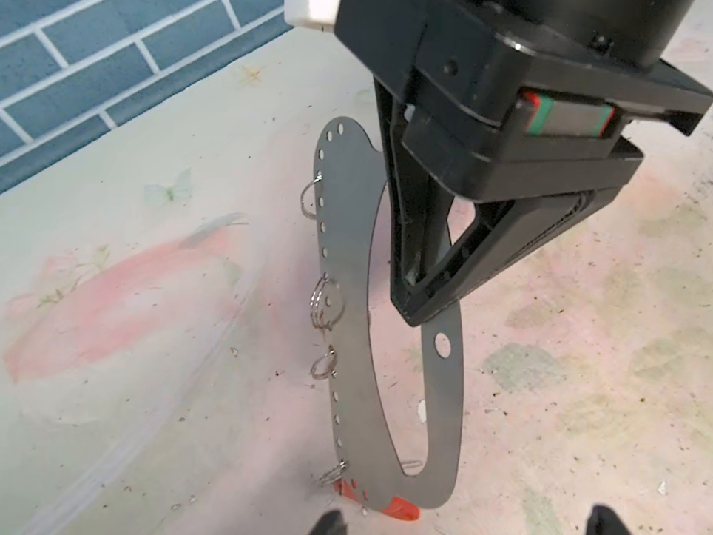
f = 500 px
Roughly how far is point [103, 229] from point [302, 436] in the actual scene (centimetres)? 25.4 centimetres
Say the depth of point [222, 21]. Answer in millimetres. 549 millimetres
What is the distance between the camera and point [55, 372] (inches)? 15.5 inches
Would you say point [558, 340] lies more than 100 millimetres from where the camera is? yes
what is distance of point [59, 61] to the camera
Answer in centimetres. 49.8 centimetres
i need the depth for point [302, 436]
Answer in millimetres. 317 millimetres
